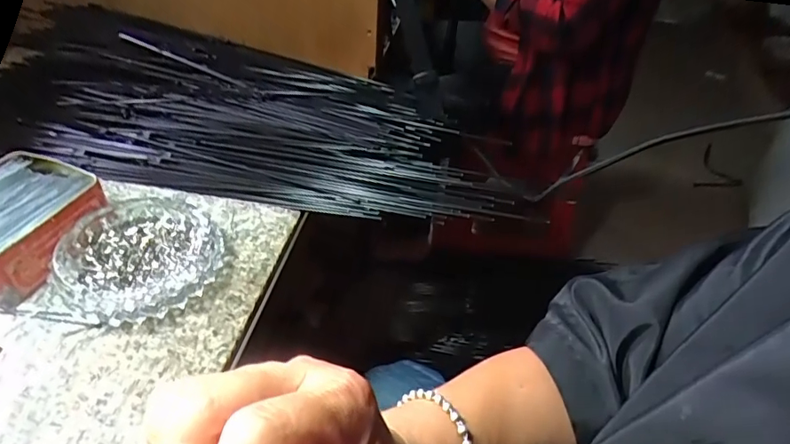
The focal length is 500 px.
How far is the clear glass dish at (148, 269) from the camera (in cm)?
41.1
